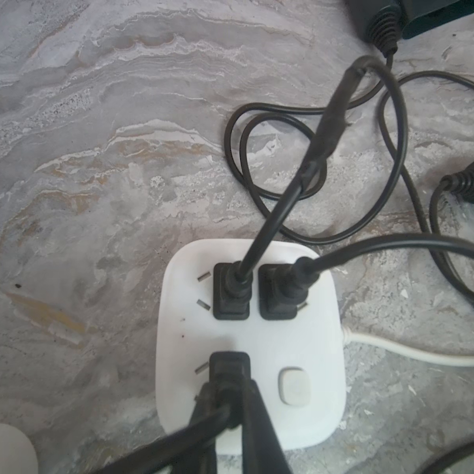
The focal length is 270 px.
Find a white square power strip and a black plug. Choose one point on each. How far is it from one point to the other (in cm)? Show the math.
White square power strip: at (295, 352), depth ≈ 13.3 cm
Black plug: at (237, 295), depth ≈ 11.6 cm
Difference across the image ≈ 4.2 cm
Depth difference = 13.3 - 11.6 = 1.7 cm
Straight-line distance = √(difference across the image² + depth difference²) = √(4.2² + 1.7²) = 4.5 cm
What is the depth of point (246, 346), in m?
0.127
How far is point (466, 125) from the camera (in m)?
0.242
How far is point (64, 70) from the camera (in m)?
0.189
